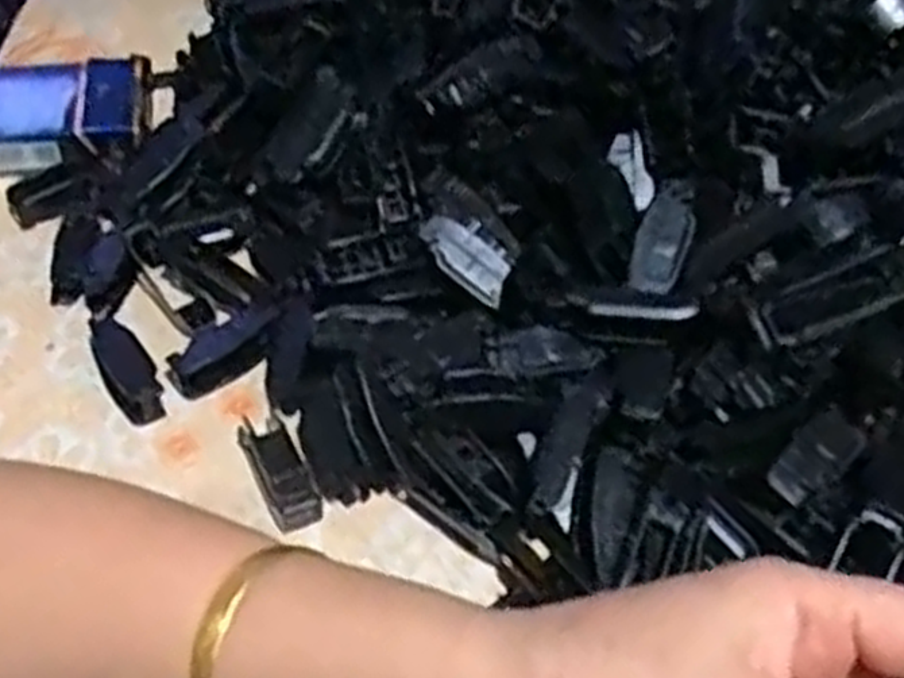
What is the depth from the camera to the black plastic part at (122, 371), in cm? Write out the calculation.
Edge pixels: (99, 318), (151, 423)
True size across the line of sight ≈ 4.8 cm
Apparent size = √((151 − 99)² + (423 − 318)²) = 117 px
Focal length ≈ 1080 px
Distance from the camera = focal length × true size ÷ apparent size = 1080 × 4.8 ÷ 117 = 44.3 cm
